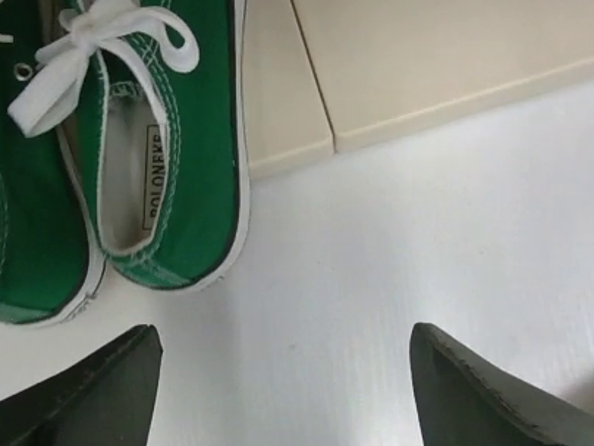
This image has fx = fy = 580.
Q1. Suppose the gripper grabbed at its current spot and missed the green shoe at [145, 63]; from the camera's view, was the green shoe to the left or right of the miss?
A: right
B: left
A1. B: left

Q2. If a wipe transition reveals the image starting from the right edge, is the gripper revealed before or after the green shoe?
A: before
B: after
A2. A: before

